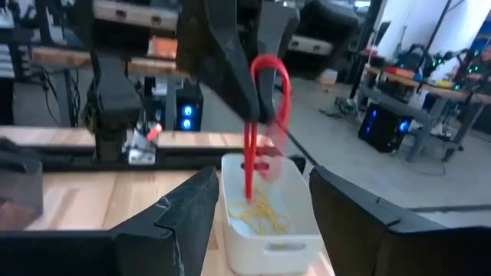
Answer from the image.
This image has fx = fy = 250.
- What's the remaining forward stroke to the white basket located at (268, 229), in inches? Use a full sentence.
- In the gripper's forward direction, the gap from the tips to the white basket located at (268, 229) measures 9 inches.
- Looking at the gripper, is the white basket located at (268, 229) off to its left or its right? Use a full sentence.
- With the gripper as reference, the white basket located at (268, 229) sits to the right.
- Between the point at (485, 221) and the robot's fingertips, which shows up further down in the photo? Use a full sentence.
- In the photo, the point at (485, 221) appears further down.
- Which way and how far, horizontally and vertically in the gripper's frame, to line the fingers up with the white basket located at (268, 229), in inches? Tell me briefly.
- Shift 1 inch right and 9 inches down.
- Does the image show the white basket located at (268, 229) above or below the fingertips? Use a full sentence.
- In the image, the white basket located at (268, 229) is below the fingertips.
